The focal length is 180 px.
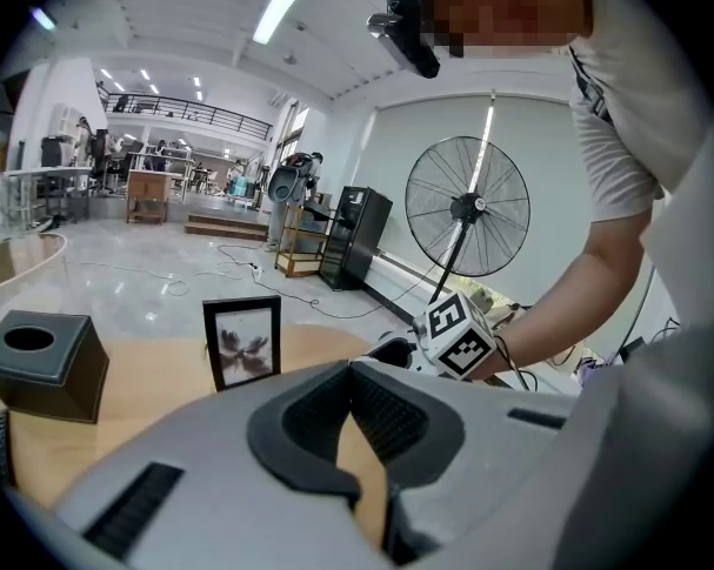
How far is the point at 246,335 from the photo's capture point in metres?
0.24

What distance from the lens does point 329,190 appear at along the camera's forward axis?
263.3 cm

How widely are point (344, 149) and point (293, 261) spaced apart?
2.08 metres

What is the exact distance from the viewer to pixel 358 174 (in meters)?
2.48

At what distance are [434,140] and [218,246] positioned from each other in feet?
9.45

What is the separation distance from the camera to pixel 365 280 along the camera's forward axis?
83.25 inches

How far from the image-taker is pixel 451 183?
851mm

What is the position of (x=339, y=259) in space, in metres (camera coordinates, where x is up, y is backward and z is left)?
(0.265, -1.799, 0.180)

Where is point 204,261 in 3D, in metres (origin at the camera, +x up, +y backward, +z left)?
(0.209, -1.379, 1.474)

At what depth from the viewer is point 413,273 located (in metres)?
1.85

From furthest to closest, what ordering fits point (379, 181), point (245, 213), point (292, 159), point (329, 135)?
1. point (245, 213)
2. point (329, 135)
3. point (379, 181)
4. point (292, 159)

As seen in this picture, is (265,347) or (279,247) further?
(279,247)

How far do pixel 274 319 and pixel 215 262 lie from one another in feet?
5.68

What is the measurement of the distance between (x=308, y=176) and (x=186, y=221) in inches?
80.56

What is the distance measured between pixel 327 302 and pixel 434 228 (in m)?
1.05

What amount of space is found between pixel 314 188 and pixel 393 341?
2402mm

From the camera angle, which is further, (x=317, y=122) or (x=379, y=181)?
(x=317, y=122)

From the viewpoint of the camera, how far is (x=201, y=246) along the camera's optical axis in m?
1.64

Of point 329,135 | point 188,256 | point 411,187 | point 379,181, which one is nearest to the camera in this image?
point 411,187

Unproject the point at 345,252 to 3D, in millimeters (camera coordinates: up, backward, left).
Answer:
(328, -1742, 116)

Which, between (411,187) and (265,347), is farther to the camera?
(411,187)

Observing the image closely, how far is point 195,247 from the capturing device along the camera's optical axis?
155.3 centimetres

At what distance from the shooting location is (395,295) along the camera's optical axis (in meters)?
1.84
